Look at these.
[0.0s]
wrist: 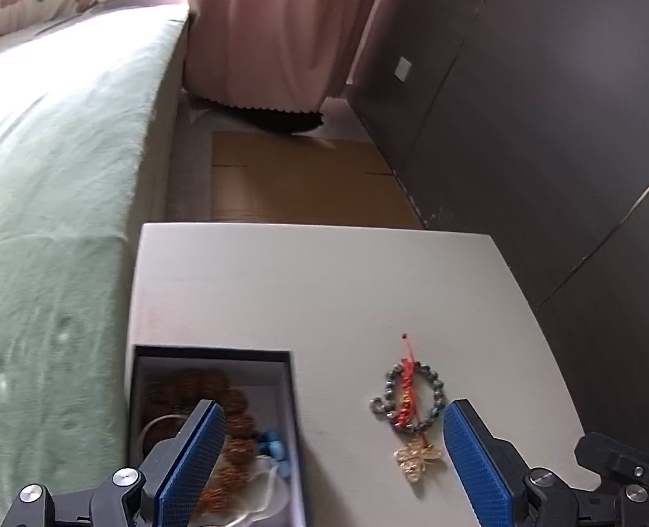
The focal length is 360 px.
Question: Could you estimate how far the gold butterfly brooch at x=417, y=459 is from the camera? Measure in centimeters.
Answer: 24.4

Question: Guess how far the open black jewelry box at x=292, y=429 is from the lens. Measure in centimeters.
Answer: 19.2

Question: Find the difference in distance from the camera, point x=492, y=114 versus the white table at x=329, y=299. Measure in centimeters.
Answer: 51.8

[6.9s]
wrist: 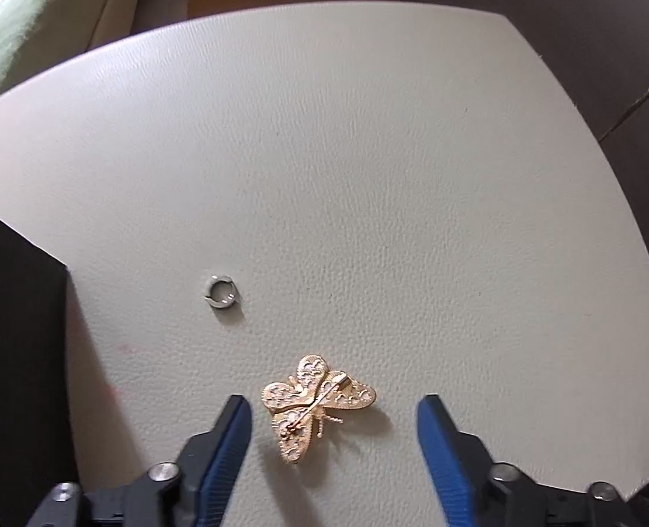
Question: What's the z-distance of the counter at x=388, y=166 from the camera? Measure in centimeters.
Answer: 16.3

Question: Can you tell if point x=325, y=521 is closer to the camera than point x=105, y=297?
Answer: yes

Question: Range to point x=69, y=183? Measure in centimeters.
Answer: 15.1

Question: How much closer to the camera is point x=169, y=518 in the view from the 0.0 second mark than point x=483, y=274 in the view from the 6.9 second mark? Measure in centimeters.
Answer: 8.7

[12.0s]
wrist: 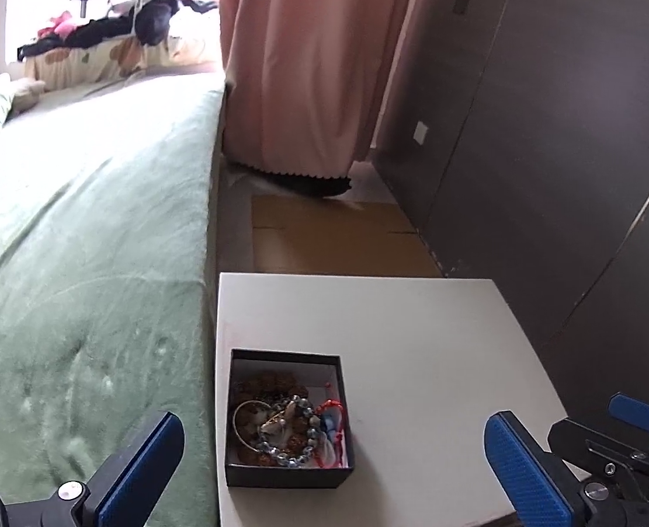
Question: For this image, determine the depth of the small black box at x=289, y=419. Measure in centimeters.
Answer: 29.7

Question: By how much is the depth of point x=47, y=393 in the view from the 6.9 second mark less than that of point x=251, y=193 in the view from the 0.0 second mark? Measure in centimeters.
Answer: 97.2

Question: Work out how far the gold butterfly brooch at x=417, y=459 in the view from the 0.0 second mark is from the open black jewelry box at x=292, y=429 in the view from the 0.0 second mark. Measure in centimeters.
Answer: 12.1

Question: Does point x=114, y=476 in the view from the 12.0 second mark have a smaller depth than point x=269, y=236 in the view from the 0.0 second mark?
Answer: yes

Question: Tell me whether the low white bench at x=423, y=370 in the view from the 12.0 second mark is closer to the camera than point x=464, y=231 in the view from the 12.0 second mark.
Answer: yes

